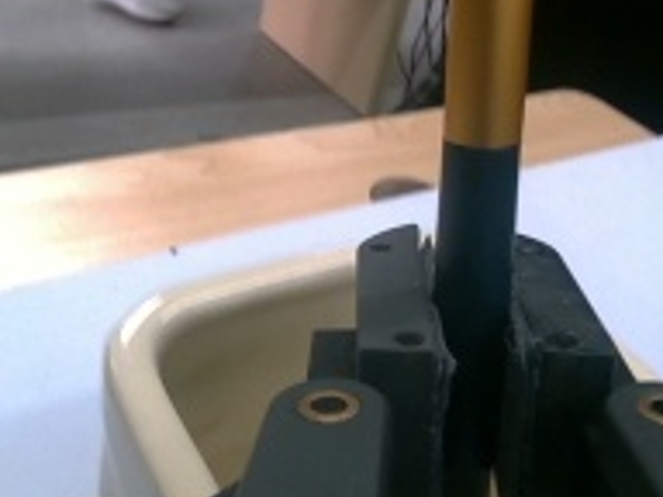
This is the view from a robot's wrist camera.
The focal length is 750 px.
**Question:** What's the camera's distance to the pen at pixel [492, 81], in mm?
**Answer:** The camera is 80 mm from the pen at pixel [492, 81].

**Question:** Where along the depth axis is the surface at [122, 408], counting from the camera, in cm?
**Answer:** About 10.1 cm from the camera.

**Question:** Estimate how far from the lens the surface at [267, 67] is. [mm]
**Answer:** About 2086 mm from the camera.

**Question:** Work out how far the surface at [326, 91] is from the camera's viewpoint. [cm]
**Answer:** Maybe 203.7 cm.

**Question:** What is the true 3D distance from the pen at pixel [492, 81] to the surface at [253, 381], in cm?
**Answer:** They're about 7.7 cm apart.

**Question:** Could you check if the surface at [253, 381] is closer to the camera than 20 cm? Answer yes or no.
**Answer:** Yes

